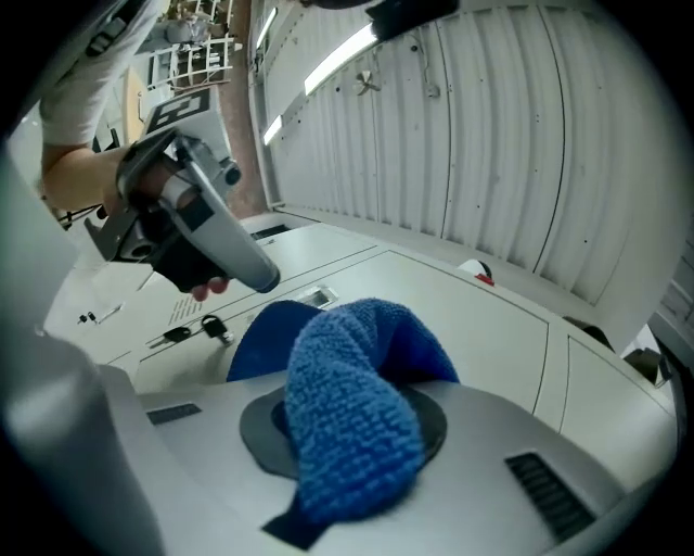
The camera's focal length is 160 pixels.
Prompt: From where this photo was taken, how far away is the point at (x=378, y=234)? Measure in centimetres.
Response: It's about 152 centimetres away.

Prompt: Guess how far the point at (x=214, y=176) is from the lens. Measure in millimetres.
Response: Approximately 117 millimetres.

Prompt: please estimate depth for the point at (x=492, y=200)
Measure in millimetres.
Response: 800 millimetres or so.

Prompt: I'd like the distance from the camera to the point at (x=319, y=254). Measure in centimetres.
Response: Depth: 30 centimetres.

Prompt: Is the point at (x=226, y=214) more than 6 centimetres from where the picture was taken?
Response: yes

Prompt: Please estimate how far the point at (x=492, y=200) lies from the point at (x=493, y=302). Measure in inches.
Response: Estimated: 44 inches.

